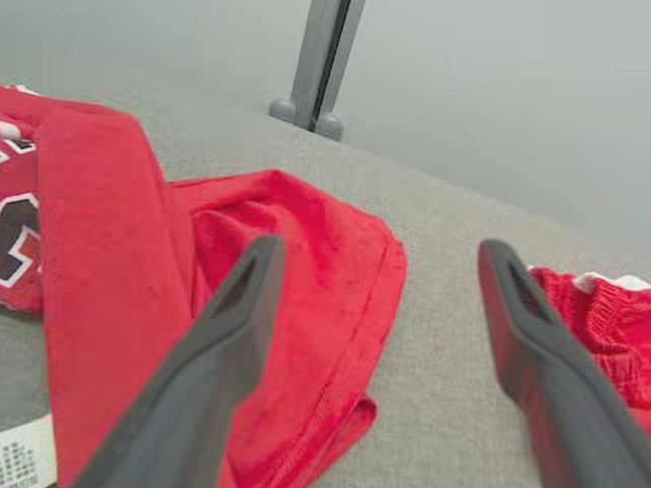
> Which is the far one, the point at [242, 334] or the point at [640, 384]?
The point at [640, 384].
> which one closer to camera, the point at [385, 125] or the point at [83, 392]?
The point at [83, 392].
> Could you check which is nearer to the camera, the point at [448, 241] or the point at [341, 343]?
The point at [341, 343].
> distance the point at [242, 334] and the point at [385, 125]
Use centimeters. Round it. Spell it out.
Sixty-six centimetres.
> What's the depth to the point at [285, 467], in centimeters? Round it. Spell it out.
Twenty centimetres.
